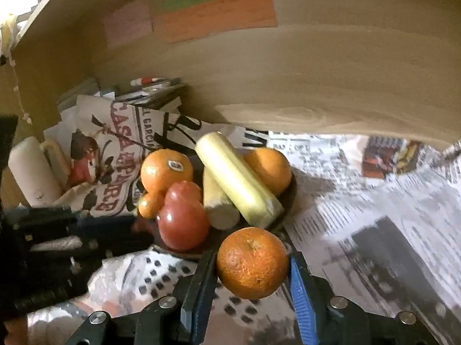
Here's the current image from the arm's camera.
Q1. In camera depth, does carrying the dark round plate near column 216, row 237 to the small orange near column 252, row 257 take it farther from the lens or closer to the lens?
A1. Closer.

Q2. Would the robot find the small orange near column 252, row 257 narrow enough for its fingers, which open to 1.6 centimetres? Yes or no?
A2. No.

